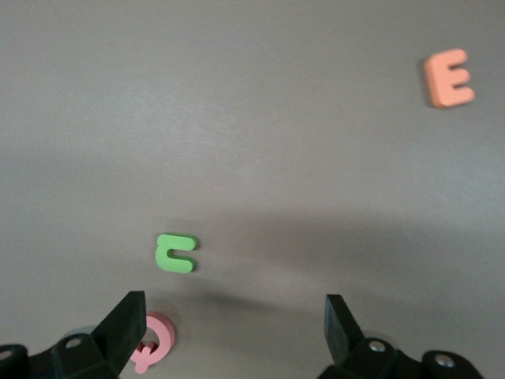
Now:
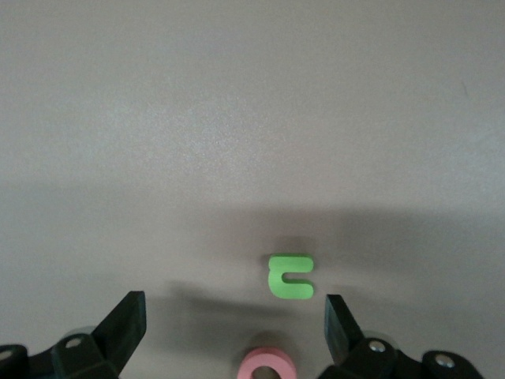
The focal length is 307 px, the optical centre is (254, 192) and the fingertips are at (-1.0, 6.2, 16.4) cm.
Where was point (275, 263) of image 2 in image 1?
[162, 240]
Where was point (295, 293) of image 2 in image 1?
[177, 267]
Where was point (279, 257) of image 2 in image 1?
[167, 235]
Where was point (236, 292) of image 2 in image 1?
[128, 261]
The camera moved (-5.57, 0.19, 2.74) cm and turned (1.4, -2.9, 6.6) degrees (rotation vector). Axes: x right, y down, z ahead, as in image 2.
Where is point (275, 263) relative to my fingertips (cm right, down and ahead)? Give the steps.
Match in image 1: (162, 240)
Lens distortion: small
Corrected for the turn = (162, 240) rotated by (-1.4, 2.9, -6.6) degrees = (185, 256)
Disparity in x = 185 - 275 = -90 px
Pixels from centre = 185 - 254 = -69 px
Depth = (focal length * move right - pixels from centre * move ahead) / disparity = (307 * (-5.57) - (-69) * 2.74) / (-90) = (-1709.99 - (-189.06)) / (-90) = -1520.93 / (-90) = 16.9 cm
Right of the camera = (x - centre x) * depth / focal length = (275 - 254) * 16.9 / 307 = 1.2 cm
Down from the camera = (y - centre y) * depth / focal length = (263 - 192) * 16.9 / 307 = 3.9 cm
From the fingertips = (right, down, depth) - fingertips = (1.2, 3.9, 16.9) - (-1.0, 6.2, 16.4) = (2.2, -2.3, 0.5) cm
Would closing now pinch that exact spot? no
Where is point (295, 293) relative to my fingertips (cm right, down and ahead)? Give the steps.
Match in image 1: (177, 267)
Lens distortion: small
Corrected for the turn = (177, 267) rotated by (-1.4, 2.9, -6.6) degrees = (202, 282)
Disparity in x = 202 - 295 = -93 px
Pixels from centre = 202 - 254 = -52 px
Depth = (focal length * move right - pixels from centre * move ahead) / disparity = (307 * (-5.57) - (-52) * 2.74) / (-93) = (-1709.99 - (-142.48)) / (-93) = -1567.51 / (-93) = 16.9 cm
Right of the camera = (x - centre x) * depth / focal length = (295 - 254) * 16.9 / 307 = 2.3 cm
Down from the camera = (y - centre y) * depth / focal length = (293 - 192) * 16.9 / 307 = 5.6 cm
From the fingertips = (right, down, depth) - fingertips = (2.3, 5.6, 16.9) - (-1.0, 6.2, 16.4) = (3.3, -0.6, 0.5) cm
Would closing now pinch that exact spot? maybe
